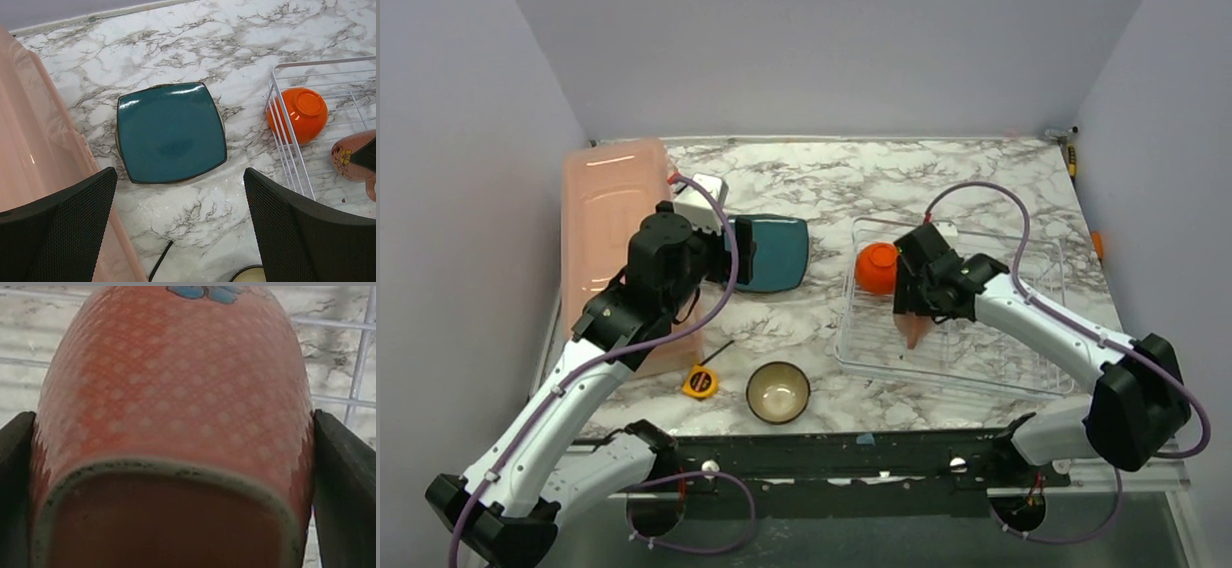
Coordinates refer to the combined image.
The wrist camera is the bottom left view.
[request] The pinkish mug at pixel (174,424): more than 140mm from the lens or not? Yes or no?
[reply] No.
[request] depth of the spot at pixel (0,445)
[mm]
[reply] Around 121mm.
[request] The spot at pixel (30,449) vs the spot at pixel (109,443), which is nearer the lens?
[reply] The spot at pixel (109,443).
[request] What distance is the spot at pixel (178,428) from the camera at? [mm]
[reply] Around 100mm.
[request] Report the depth value at the spot at pixel (112,454). [mm]
[reply] Around 97mm.
[request] From this vantage point, how far off is the spot at pixel (142,327)? [mm]
[reply] Around 119mm.
[request] Find the depth of the spot at pixel (63,432). [mm]
[reply] Around 106mm.
[request] What's the 3D distance the spot at pixel (178,428) to the pinkish mug at pixel (174,424)? [mm]
[reply] Around 1mm.
